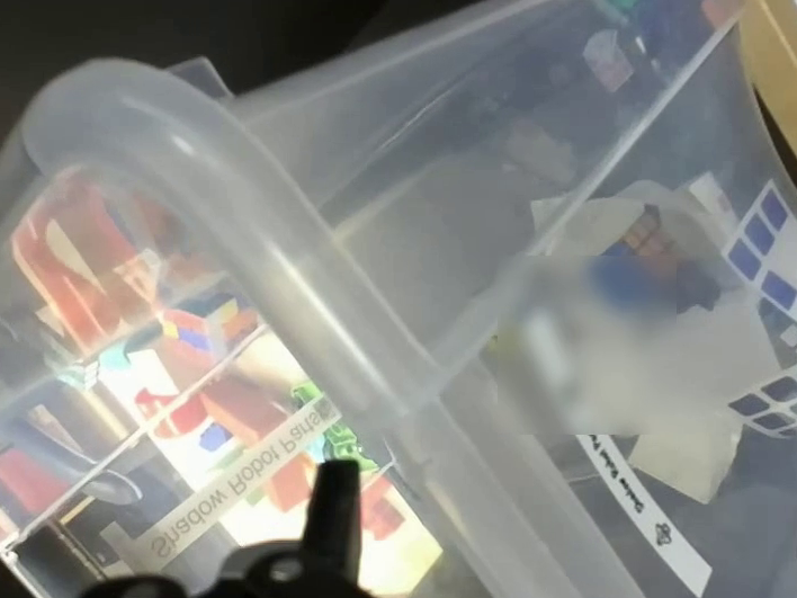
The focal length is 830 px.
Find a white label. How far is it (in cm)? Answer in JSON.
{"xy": [656, 523], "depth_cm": 23.2}
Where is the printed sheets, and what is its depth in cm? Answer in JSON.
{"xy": [758, 253], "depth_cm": 34.0}
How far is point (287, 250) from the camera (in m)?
0.14
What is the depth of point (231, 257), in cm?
13.7
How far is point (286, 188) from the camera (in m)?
0.14
